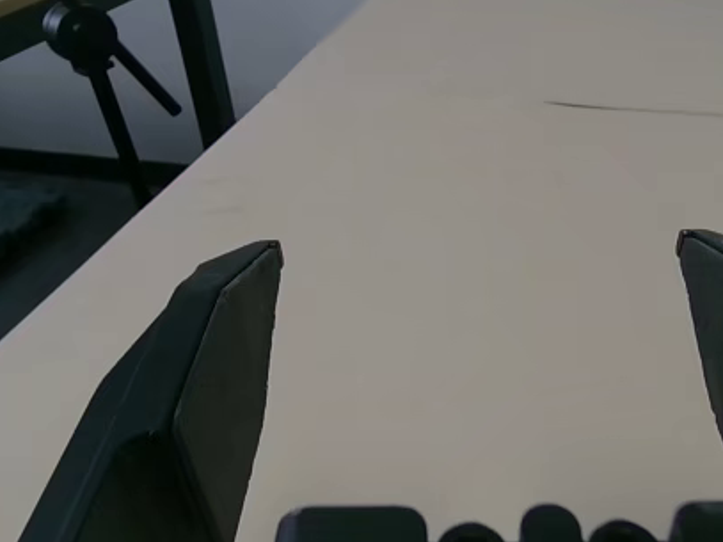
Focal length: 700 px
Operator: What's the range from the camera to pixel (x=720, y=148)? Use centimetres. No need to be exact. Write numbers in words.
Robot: thirty-seven centimetres
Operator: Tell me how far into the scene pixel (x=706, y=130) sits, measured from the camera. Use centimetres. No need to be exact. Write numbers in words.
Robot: thirty-nine centimetres
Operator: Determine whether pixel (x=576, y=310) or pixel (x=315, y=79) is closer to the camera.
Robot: pixel (x=576, y=310)
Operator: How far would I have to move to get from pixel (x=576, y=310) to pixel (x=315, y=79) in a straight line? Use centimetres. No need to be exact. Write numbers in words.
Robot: thirty-one centimetres
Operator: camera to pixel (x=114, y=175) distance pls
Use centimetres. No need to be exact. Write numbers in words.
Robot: two hundred fourteen centimetres
